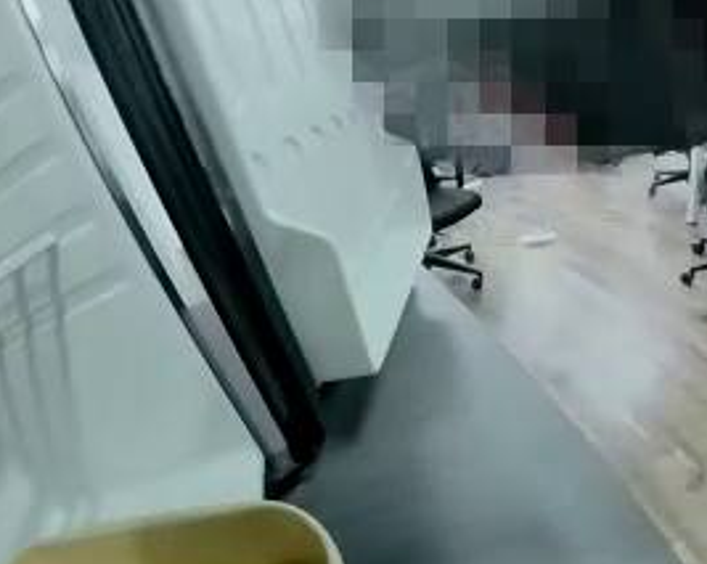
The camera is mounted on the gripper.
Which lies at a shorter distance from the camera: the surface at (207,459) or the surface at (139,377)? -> the surface at (139,377)
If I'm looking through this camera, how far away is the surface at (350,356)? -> 31.3 cm
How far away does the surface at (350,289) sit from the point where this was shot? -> 28.8 cm
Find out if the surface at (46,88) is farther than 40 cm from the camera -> no
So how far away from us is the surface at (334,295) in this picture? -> 28.9 cm
